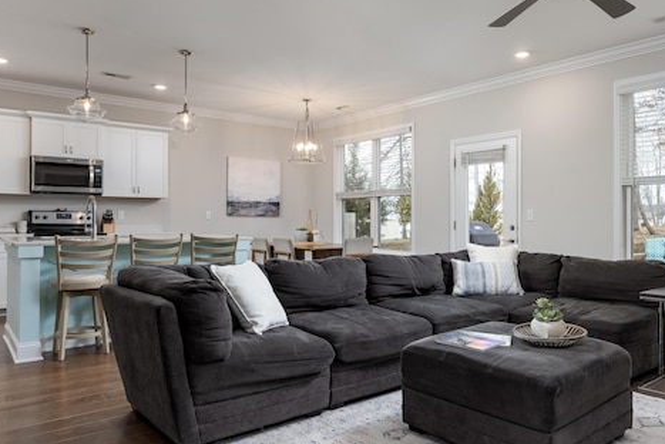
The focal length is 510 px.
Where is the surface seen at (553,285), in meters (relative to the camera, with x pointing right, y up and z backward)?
(1.92, -0.55, -4.29)

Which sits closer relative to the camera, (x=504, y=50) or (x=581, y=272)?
(x=581, y=272)

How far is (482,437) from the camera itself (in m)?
2.22

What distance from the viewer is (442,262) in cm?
451

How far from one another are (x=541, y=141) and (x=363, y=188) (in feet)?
9.99

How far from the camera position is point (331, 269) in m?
3.76

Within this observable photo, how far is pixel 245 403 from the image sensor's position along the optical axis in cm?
259

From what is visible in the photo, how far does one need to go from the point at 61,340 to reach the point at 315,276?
2105 millimetres

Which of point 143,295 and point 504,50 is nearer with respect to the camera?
point 143,295

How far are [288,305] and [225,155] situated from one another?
190 inches

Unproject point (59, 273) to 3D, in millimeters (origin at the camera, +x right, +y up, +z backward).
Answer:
(-2101, -404, -4155)

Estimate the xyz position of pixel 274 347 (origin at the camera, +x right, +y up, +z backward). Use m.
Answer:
(-0.30, -0.65, -2.68)

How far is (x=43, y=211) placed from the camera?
652cm

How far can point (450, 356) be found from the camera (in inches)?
94.3

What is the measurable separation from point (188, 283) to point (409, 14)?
2760 mm

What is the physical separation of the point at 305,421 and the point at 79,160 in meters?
5.03

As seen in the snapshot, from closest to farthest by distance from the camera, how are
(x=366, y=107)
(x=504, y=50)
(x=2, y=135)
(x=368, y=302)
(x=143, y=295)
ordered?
(x=143, y=295) → (x=368, y=302) → (x=504, y=50) → (x=2, y=135) → (x=366, y=107)

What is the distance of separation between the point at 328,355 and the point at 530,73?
4.04 metres

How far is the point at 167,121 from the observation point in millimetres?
7436

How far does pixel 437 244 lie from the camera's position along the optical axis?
6411mm

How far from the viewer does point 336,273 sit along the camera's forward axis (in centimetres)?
375

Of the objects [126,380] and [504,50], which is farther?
[504,50]

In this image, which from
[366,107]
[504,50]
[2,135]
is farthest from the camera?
[366,107]
